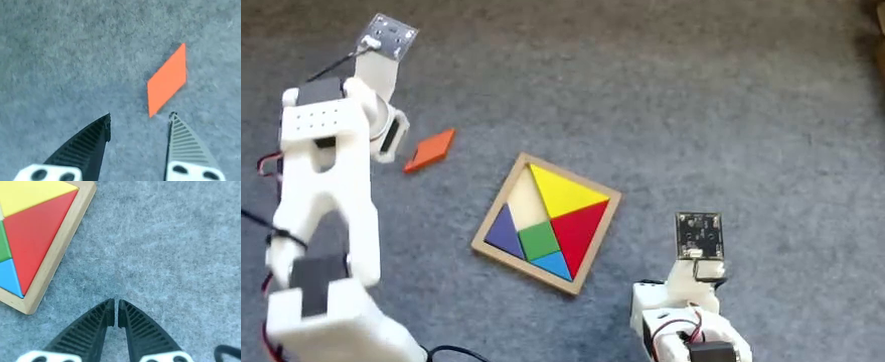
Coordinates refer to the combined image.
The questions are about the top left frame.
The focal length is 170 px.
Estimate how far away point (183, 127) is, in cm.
10.4
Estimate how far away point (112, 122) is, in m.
0.18
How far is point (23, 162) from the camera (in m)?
0.21
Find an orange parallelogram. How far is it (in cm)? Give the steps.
Pixel: (167, 80)
Endpoints: (157, 70), (177, 90)
Span in pixels = √((177 - 157)² + (90 - 70)²) = 28 px
Real span ≈ 2.6 cm
Depth = focal length · real span / span in pixels = 170 · 2.6 / 28 = 15.8 cm
